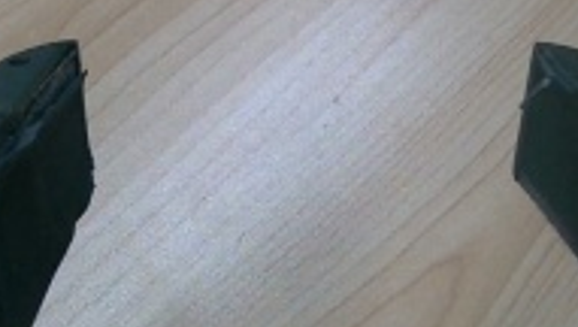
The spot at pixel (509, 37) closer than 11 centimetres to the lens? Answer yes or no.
No

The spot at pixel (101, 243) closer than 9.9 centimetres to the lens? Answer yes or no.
No

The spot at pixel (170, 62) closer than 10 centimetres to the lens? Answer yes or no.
No

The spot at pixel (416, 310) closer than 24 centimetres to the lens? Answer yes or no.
Yes

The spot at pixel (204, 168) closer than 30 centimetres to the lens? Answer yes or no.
Yes

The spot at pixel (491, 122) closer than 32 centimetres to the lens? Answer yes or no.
Yes

